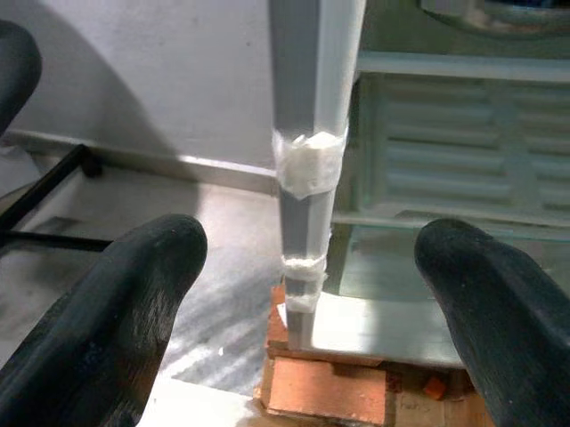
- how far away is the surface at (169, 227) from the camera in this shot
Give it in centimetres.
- It's 8.6cm away.
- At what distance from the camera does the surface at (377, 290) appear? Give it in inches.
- 19.9in from the camera.
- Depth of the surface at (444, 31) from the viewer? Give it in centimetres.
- 22.1cm.
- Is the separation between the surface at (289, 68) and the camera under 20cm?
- yes
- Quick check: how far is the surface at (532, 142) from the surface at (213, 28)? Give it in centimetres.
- About 51.5cm, straight-line.
